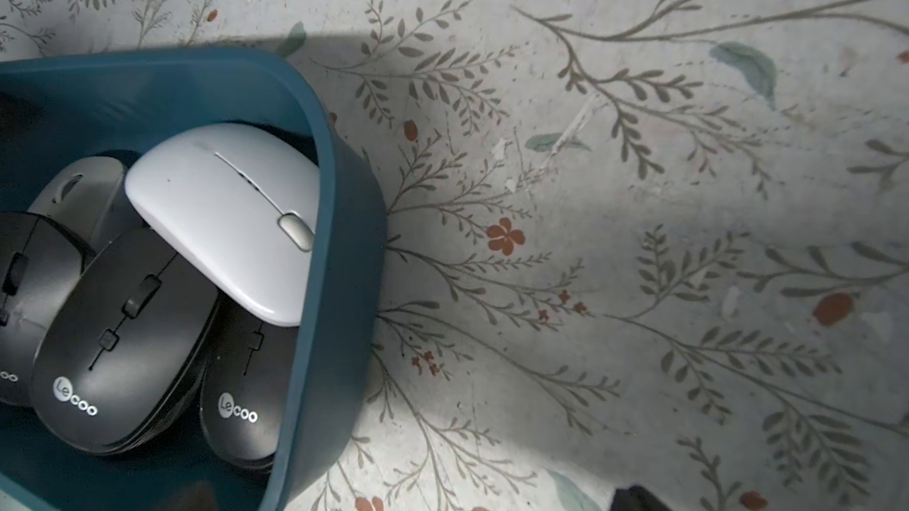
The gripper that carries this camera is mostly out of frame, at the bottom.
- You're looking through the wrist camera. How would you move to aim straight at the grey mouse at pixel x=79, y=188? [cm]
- left: 17.1 centimeters, up: 2.8 centimeters
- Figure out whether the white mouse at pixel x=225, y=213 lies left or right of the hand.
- left
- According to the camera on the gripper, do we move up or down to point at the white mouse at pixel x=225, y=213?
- up
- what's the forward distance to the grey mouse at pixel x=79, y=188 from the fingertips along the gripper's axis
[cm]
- about 14.1 centimeters
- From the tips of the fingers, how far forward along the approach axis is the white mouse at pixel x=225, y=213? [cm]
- about 7.6 centimeters
